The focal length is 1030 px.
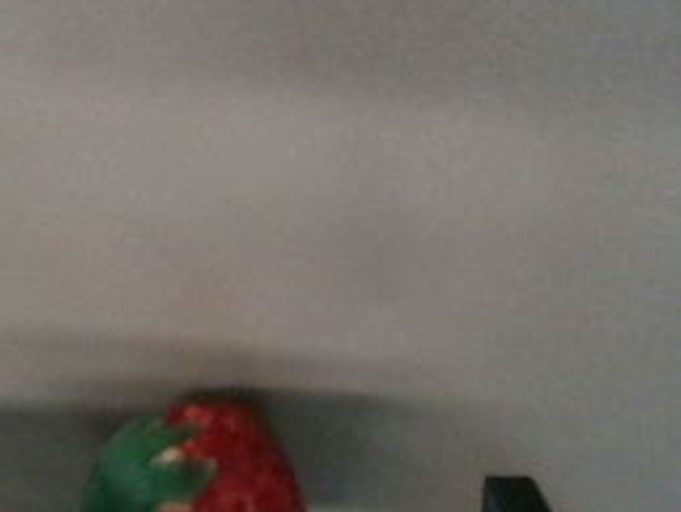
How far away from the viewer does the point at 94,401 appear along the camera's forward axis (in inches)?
6.32

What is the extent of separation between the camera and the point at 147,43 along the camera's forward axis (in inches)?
5.33

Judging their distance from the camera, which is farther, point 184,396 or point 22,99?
point 184,396

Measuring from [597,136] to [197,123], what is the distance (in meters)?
0.06

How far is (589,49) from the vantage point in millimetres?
141

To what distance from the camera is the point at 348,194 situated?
14.8 centimetres

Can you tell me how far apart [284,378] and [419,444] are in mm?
25

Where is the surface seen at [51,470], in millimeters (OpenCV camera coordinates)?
(-46, 34, 166)

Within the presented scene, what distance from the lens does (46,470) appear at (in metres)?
0.17

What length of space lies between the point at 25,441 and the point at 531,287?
8.2cm

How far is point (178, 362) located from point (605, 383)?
0.216 ft

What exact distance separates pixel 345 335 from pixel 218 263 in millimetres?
23

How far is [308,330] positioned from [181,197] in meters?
0.03

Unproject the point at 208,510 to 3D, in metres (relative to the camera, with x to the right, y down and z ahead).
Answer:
(-0.018, 0.034, 0.142)

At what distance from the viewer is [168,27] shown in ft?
0.44

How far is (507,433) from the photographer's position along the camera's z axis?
0.17 meters

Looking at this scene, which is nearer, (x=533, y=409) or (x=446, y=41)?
(x=446, y=41)

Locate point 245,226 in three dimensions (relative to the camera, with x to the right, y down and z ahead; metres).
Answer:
(-0.014, -0.004, 0.149)

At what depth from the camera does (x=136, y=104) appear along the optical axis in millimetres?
139

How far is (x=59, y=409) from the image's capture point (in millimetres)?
161
